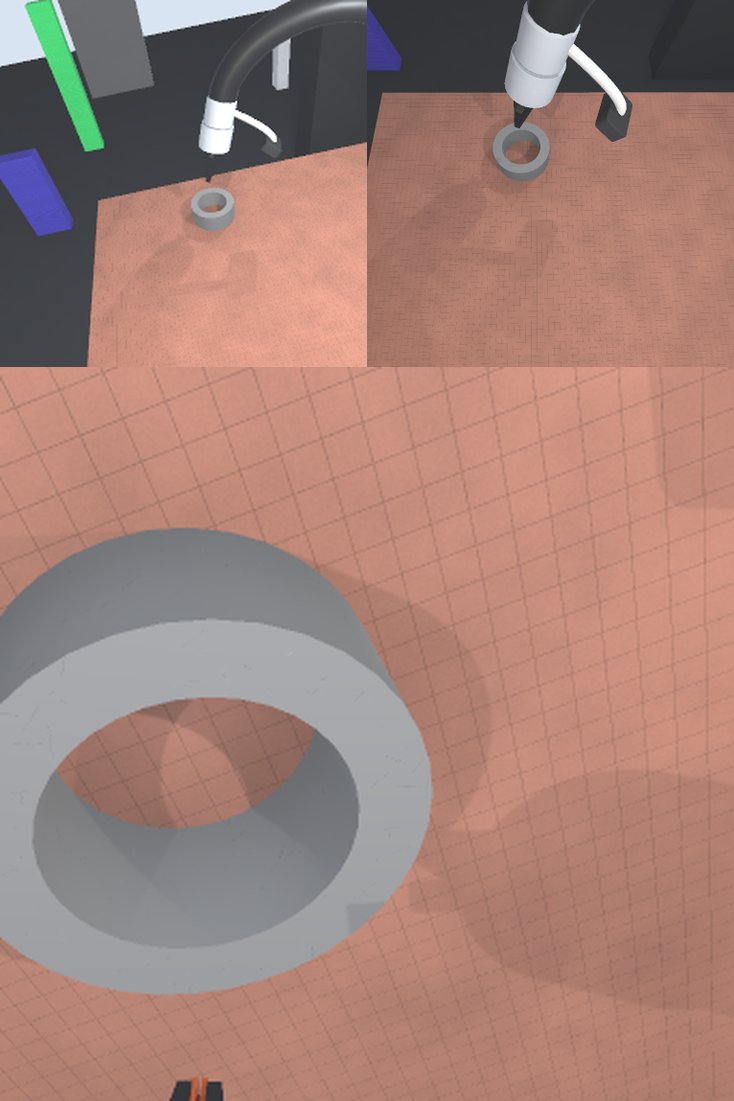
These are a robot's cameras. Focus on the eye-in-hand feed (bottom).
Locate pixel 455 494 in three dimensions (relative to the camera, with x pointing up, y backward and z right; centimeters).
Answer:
(5.9, -22.5, 2.2)

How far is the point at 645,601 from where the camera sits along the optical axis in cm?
25.9

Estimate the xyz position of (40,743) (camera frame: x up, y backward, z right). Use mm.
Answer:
(-2, -179, -68)

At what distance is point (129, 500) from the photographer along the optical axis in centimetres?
20.4

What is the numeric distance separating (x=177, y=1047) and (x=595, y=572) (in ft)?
0.719

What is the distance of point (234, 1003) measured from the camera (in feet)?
1.030

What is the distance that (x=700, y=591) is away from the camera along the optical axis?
26.2cm

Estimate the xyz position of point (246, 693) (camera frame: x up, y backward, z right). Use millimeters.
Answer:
(8, -185, -26)

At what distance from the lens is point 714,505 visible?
0.247 meters

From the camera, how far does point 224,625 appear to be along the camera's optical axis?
17.5cm

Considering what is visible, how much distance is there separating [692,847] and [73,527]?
237 mm

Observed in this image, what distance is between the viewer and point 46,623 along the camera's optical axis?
18.5 centimetres

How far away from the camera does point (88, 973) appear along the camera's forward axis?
220mm

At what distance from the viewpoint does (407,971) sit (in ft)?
1.073
